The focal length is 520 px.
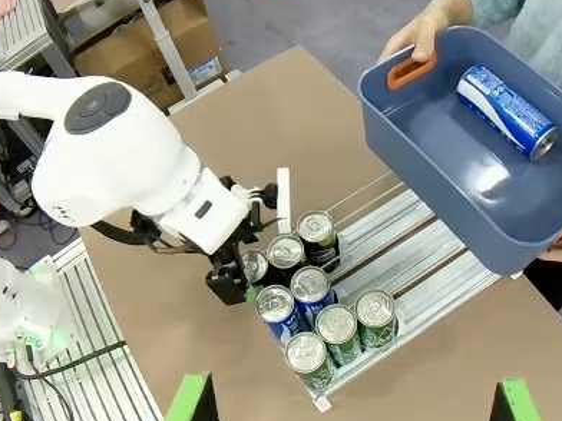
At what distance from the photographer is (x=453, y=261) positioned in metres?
0.78

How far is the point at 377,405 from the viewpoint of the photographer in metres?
0.70

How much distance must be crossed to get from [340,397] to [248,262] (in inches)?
9.38

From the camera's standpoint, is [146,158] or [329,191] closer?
[146,158]

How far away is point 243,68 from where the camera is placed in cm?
237.1

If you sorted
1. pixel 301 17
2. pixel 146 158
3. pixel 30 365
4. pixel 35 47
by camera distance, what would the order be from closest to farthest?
pixel 146 158 < pixel 30 365 < pixel 35 47 < pixel 301 17

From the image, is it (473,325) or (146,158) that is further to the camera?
(473,325)

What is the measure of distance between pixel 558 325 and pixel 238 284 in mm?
485

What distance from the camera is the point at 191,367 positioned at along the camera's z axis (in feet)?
2.58

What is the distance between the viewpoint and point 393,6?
7.922 feet

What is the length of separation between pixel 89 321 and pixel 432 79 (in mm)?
822

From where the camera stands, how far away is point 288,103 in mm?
1021

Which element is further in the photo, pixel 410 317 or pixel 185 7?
pixel 185 7

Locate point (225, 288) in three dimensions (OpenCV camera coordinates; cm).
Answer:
(-6.9, 9.6, 63.0)

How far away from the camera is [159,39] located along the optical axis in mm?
1966

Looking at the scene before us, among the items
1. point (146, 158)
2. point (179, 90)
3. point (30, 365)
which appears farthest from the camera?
point (179, 90)

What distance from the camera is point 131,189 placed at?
48.8cm

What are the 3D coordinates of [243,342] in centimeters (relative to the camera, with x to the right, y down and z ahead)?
(-6.2, 20.6, 78.9)

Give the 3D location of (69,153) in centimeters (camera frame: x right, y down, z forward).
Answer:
(-19.9, -5.5, 45.6)

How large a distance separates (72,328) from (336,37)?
6.085 feet

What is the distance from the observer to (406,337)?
733mm

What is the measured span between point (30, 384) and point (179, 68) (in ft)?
4.98

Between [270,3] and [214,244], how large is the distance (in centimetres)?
235.8
